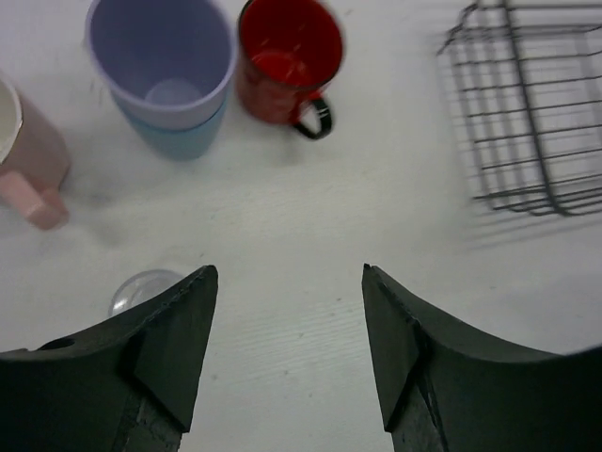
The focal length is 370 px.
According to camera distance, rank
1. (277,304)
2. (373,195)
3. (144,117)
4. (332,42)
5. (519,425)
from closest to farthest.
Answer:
(519,425) < (144,117) < (332,42) < (277,304) < (373,195)

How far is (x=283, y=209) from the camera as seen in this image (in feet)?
1.172

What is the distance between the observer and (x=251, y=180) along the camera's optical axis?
35.3 centimetres

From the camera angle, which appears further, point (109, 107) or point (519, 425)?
point (109, 107)

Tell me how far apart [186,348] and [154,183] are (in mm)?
252

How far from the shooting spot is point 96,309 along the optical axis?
30.7cm

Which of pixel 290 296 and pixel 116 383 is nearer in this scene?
pixel 116 383

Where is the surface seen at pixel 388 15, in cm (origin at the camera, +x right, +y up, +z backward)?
(9.2, 24.2, -41.3)

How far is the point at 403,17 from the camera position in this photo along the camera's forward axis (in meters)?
0.418

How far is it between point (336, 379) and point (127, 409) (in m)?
0.302

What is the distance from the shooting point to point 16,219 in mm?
300

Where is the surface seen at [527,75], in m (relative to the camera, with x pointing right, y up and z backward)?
(0.275, 0.191, -0.452)

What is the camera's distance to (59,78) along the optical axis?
0.320 meters

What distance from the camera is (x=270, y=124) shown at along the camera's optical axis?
36.3cm

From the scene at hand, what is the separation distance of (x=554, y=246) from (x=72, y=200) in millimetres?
515

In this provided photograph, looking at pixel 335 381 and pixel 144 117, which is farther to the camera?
pixel 335 381

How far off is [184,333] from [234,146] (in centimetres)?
26.7

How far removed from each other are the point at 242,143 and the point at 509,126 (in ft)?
1.048

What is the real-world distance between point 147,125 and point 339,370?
270 mm

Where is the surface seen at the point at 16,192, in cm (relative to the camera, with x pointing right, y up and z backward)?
(-17.2, 2.2, -21.5)

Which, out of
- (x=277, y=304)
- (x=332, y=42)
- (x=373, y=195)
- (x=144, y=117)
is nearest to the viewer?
(x=144, y=117)

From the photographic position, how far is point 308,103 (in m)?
0.313

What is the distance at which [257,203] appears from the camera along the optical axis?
35.1cm
